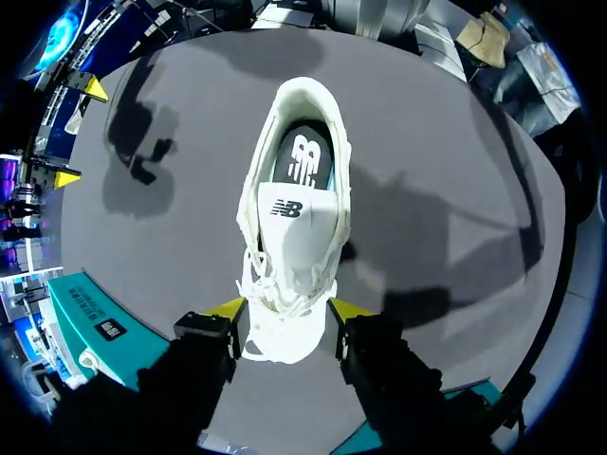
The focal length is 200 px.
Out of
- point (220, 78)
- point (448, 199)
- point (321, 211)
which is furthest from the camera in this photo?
point (220, 78)

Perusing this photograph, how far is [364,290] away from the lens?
235 millimetres

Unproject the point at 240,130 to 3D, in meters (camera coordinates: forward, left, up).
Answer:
(0.244, 0.077, 0.131)

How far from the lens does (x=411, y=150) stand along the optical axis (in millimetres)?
222

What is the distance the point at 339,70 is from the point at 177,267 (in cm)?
38.1

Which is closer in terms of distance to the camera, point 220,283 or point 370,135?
point 370,135

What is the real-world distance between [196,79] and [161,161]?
6.29 inches

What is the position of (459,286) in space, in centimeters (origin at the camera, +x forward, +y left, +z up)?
(22.0, -24.7, -9.1)

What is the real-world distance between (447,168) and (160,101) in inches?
19.42

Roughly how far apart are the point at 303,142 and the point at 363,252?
14.5 centimetres

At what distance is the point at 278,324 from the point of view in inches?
7.28

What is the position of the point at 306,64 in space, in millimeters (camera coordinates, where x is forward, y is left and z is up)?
(230, -15, 244)

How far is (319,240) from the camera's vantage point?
6.03 inches

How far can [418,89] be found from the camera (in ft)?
0.703

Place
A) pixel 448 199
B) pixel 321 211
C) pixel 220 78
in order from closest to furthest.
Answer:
pixel 321 211 → pixel 448 199 → pixel 220 78

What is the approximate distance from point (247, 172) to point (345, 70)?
0.213 m

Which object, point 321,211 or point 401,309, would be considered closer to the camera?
point 321,211

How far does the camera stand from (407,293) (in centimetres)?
23.0

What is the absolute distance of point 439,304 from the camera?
0.224 m

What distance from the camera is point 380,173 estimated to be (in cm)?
22.8

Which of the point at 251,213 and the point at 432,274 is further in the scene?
the point at 432,274

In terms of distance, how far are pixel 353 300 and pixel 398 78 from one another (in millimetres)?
335

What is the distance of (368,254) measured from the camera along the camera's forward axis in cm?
23.4
